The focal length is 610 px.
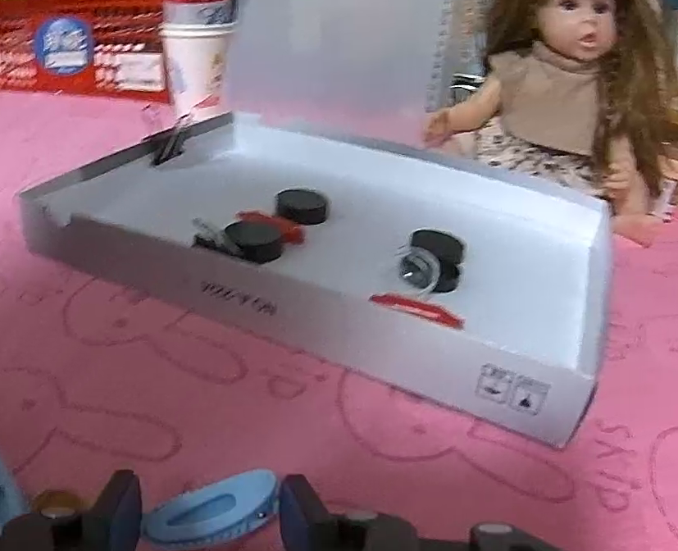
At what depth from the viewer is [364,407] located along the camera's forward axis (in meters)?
0.235

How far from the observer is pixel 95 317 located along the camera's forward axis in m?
0.267

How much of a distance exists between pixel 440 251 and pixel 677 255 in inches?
8.70

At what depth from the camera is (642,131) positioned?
1.446ft

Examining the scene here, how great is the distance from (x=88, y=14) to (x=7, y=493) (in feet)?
2.116

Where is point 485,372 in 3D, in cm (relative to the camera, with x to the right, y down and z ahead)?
(5.6, 3.5, 22.6)

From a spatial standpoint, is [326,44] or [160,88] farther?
[160,88]

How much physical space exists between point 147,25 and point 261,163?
0.296 metres

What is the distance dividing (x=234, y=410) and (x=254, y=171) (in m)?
0.254

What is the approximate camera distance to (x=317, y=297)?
0.801ft

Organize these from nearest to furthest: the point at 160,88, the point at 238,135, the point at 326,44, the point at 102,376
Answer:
the point at 102,376 → the point at 238,135 → the point at 326,44 → the point at 160,88

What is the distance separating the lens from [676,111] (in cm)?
45.0

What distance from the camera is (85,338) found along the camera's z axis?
25.2 centimetres

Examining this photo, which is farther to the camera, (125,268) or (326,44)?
(326,44)

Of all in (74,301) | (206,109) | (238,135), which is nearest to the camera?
(74,301)

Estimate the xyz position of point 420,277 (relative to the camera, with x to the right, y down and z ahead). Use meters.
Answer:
(0.043, 0.001, 0.315)

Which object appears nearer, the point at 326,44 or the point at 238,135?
the point at 238,135

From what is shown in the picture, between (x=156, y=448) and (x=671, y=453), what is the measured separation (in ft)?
0.704

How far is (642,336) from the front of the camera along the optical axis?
0.313m

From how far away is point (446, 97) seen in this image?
50.8cm

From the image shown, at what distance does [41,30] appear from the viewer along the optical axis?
67.4 centimetres

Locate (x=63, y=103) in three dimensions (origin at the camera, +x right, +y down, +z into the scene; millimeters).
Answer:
(-308, -207, 636)

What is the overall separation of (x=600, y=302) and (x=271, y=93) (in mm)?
387
